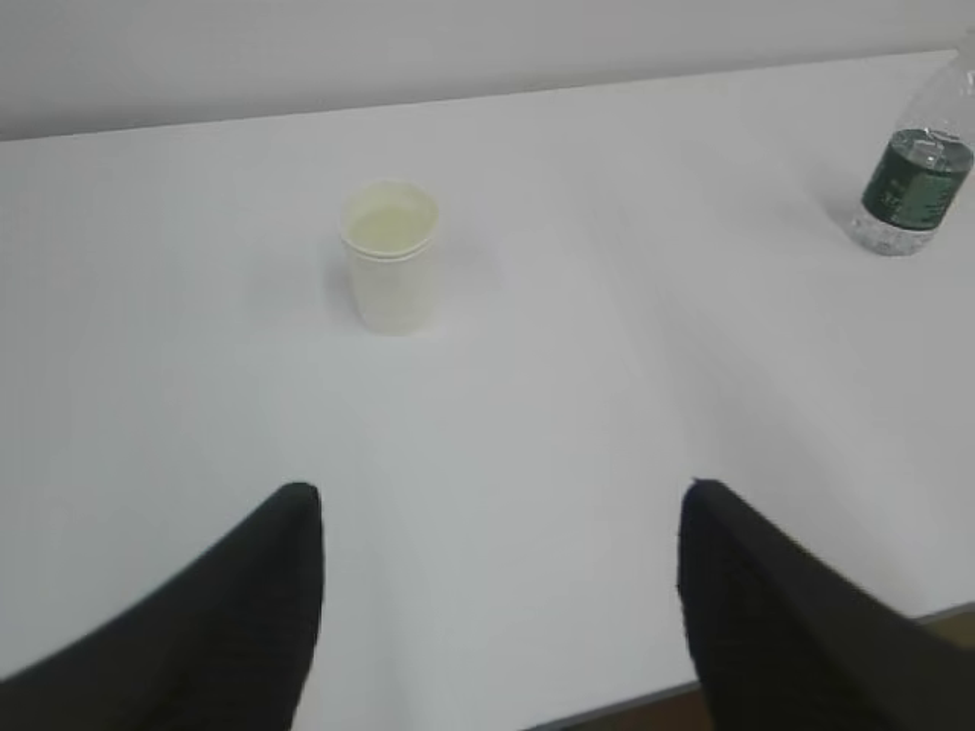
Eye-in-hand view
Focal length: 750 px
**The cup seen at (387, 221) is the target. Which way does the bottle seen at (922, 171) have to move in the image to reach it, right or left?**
left

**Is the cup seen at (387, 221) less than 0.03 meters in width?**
no

